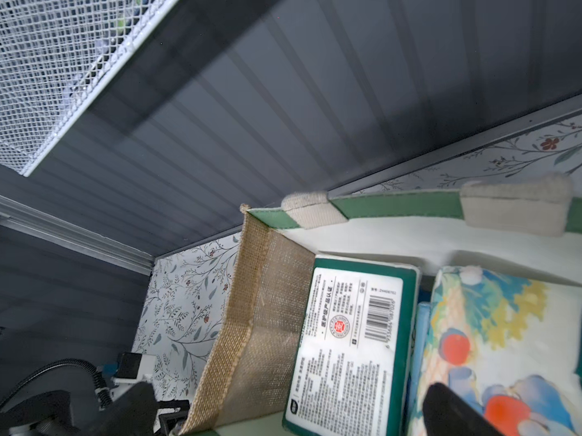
The axial distance from the jaws to the dark green-and-white tissue pack at column 354, row 362 is 9 centimetres.
In the pointing direction, the distance still to close between the jaws and the white cartoon-printed tissue pack at column 528, row 341 is 5 centimetres.
Relative to my fingers, the dark green-and-white tissue pack at column 354, row 362 is on my right.
